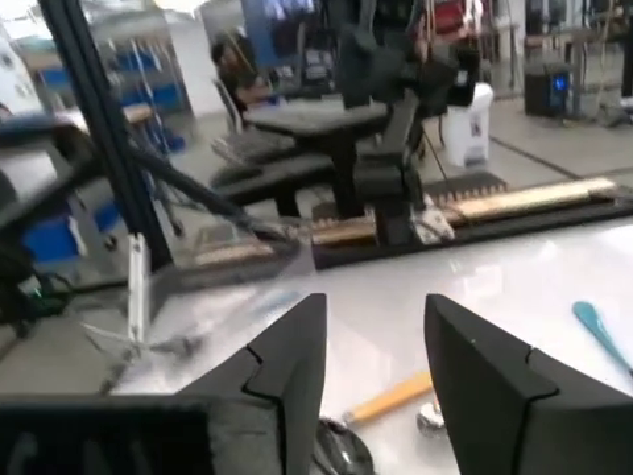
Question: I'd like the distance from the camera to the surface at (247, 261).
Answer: Estimated at 0.670m.

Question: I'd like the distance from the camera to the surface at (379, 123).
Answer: Estimated at 1.017m.

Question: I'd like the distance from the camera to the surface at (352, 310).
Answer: Estimated at 0.530m.

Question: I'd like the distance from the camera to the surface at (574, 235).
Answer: Estimated at 0.590m.

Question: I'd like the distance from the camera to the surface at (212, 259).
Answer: Estimated at 0.704m.

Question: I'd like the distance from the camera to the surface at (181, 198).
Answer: Estimated at 0.642m.

